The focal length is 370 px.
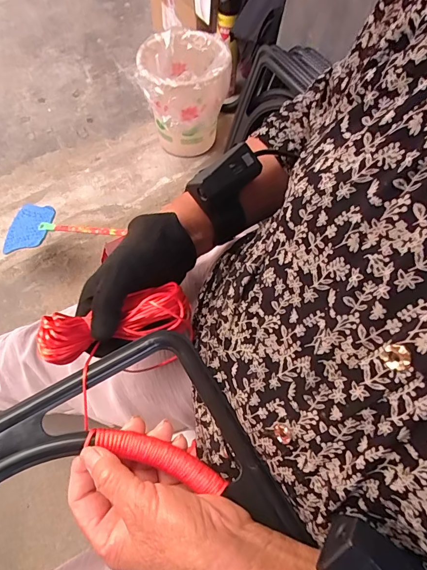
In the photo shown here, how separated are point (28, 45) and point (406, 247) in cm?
155.3

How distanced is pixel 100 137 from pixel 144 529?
113.3 cm

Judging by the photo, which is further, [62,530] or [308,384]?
[62,530]

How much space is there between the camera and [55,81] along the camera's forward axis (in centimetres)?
123.5

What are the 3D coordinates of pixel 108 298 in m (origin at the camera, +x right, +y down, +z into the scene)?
(-0.086, 0.012, 0.300)

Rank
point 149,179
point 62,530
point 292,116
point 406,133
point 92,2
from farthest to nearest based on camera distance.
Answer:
point 92,2 > point 149,179 > point 62,530 > point 292,116 > point 406,133

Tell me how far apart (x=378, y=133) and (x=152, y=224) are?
0.198m

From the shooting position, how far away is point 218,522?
21.6 cm

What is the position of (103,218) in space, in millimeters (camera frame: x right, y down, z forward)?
(-297, -173, 1003)

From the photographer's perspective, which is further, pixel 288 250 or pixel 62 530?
pixel 62 530

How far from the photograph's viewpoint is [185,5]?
105.9cm

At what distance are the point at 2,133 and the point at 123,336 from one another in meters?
1.132

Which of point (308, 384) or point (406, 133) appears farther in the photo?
point (308, 384)

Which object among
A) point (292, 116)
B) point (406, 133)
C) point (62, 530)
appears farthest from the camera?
point (62, 530)

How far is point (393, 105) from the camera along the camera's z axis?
0.677ft

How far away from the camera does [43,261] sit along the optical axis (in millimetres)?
930

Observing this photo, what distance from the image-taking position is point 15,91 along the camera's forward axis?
123.3cm

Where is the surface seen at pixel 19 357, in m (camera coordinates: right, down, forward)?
(-0.270, 0.102, 0.496)

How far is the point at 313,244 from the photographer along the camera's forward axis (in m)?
0.218

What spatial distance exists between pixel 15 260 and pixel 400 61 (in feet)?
3.065

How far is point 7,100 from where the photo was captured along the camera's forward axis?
47.89 inches

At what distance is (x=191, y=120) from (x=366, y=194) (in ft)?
2.833

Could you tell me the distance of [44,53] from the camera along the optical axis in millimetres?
1272
